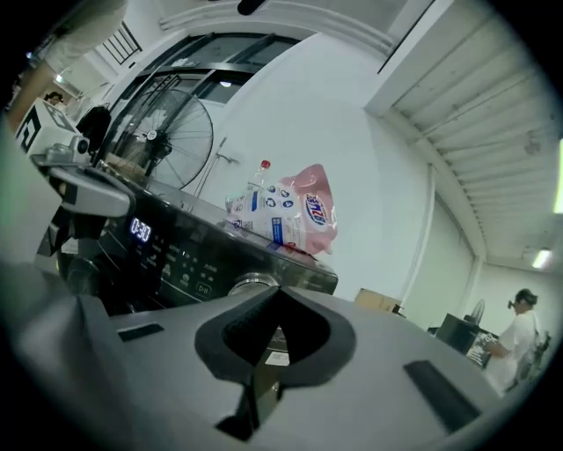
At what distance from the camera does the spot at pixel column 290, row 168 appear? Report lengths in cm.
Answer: Approximately 93.6 cm.
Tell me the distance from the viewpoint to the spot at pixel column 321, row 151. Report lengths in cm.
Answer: Approximately 95.8 cm.
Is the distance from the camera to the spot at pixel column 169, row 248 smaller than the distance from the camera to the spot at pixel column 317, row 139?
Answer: Yes.
